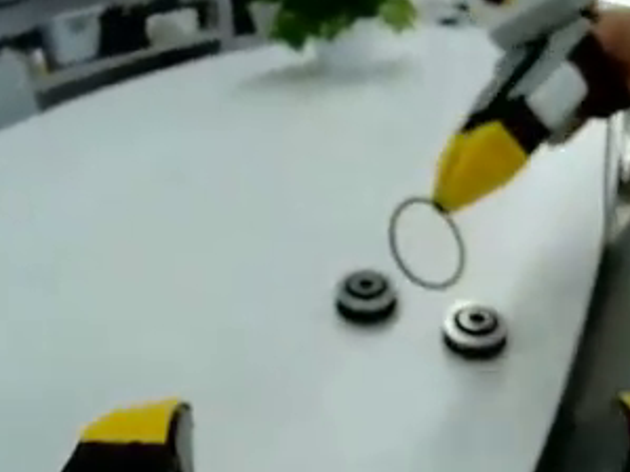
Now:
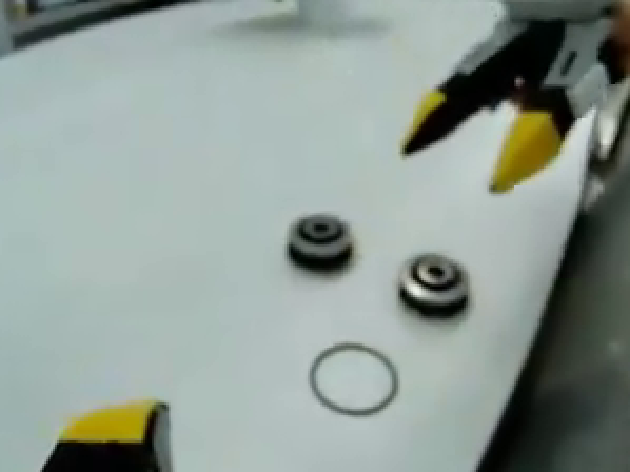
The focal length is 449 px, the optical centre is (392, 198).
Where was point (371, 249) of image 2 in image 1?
[414, 300]
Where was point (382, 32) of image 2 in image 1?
[401, 75]
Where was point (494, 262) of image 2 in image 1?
[529, 303]
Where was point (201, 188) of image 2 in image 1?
[243, 249]
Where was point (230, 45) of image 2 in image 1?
[254, 100]
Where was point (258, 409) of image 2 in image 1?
[318, 457]
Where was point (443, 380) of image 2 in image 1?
[487, 418]
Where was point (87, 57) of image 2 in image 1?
[113, 118]
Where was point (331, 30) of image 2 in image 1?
[352, 77]
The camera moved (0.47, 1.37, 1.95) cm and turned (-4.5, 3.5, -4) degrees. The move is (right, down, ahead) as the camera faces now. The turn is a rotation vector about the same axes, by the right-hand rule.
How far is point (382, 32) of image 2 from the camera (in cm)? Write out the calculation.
In image 1: (401, 75)
Lens distortion: too large to triangulate
Depth by eye ≈ 91.3 cm
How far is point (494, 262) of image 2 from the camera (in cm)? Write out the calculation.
In image 1: (529, 303)
Lens distortion: too large to triangulate
Depth by eye ≈ 30.5 cm
